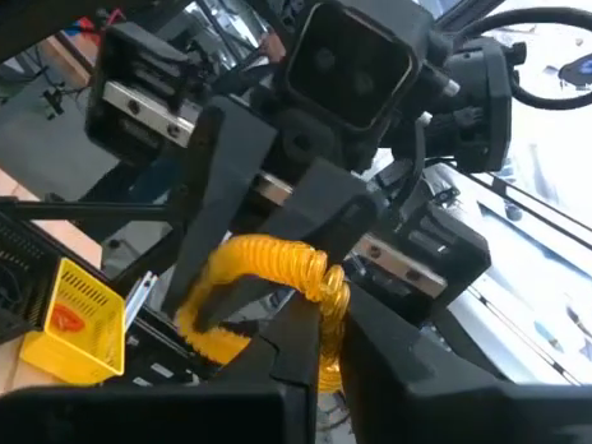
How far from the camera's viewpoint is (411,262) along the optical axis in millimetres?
183

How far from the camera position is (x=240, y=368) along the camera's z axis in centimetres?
6.2

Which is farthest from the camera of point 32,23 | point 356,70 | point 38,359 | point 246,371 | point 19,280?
point 19,280

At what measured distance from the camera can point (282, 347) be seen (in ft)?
0.226

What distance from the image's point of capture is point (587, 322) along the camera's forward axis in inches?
109.88

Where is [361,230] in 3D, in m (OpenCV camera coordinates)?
(0.026, 0.003, 0.166)

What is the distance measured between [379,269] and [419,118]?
86mm

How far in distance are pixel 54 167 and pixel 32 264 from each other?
2585 millimetres

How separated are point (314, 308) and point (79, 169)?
3494 mm

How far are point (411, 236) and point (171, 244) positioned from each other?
1.704 ft

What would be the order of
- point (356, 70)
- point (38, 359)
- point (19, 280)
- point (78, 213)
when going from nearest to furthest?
point (356, 70) < point (38, 359) < point (19, 280) < point (78, 213)

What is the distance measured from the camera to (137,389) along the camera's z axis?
35 millimetres

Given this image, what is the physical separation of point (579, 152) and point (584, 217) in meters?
0.454

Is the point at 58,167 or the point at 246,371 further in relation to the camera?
the point at 58,167

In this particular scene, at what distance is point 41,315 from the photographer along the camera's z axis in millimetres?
461

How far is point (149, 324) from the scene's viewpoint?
72.5 cm

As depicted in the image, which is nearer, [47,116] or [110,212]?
[110,212]

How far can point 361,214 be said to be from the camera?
16.3cm

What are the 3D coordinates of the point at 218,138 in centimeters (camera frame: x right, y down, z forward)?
(-2.9, -3.2, 15.7)

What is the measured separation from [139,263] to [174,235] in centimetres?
7.1

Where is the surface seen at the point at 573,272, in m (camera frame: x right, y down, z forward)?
(1.882, 0.343, 2.791)

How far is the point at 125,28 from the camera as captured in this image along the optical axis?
0.173 meters

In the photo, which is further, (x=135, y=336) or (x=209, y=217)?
(x=135, y=336)
